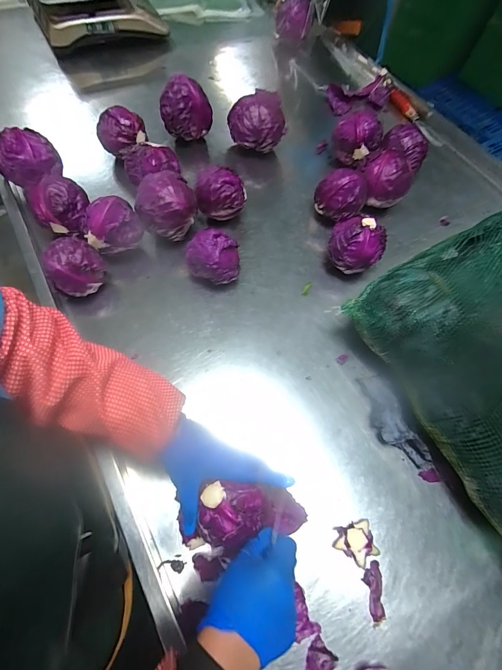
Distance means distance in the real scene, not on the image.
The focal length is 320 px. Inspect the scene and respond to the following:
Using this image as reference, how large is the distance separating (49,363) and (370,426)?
0.461 metres

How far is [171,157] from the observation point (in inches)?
25.49

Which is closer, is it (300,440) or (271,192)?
(300,440)

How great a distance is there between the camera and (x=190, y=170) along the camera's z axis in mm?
799

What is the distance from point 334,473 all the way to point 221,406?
0.673 ft

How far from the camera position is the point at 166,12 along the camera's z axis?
998mm

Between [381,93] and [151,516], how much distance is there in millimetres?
1181

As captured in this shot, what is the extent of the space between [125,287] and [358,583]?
61.5 cm

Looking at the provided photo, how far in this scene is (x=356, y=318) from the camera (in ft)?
1.675

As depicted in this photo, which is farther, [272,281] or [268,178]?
[268,178]

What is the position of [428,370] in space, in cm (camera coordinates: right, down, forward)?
(25.7, 5.1, 45.9)

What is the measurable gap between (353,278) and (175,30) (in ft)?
3.458

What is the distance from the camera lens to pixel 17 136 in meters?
0.604

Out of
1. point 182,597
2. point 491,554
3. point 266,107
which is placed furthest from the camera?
point 266,107

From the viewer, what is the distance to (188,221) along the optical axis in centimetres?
59.3

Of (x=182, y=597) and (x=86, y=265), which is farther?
(x=86, y=265)

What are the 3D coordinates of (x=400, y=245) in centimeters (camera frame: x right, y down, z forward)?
(32.5, -19.4, 69.0)

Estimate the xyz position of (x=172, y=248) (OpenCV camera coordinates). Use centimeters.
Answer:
(-16.4, -18.1, 66.4)

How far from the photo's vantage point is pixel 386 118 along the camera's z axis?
89.7 cm

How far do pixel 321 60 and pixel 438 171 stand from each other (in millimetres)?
548

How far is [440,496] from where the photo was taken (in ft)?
1.597

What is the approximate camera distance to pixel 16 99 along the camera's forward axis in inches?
35.59

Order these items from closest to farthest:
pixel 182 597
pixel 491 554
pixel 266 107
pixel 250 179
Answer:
pixel 182 597, pixel 491 554, pixel 266 107, pixel 250 179
